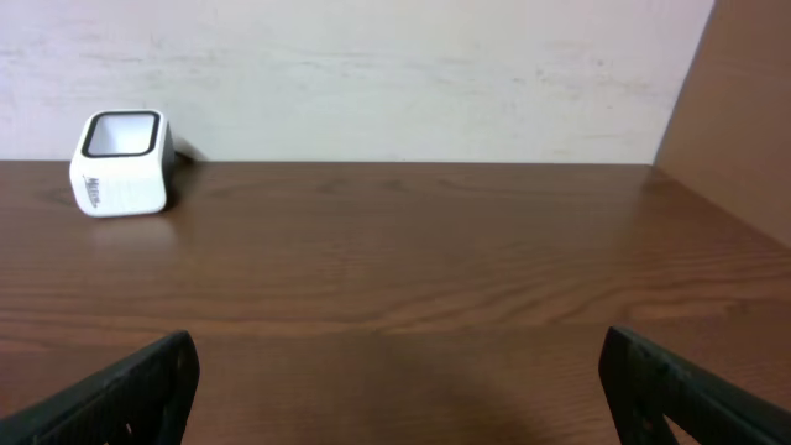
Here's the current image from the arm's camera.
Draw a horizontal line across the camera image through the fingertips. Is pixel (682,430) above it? No.
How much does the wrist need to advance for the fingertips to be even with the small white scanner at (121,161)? 33.5 cm.
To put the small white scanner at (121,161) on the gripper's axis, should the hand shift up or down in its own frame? Down.
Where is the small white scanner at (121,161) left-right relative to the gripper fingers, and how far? 28.9 cm left.
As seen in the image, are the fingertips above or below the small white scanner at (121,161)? Below.
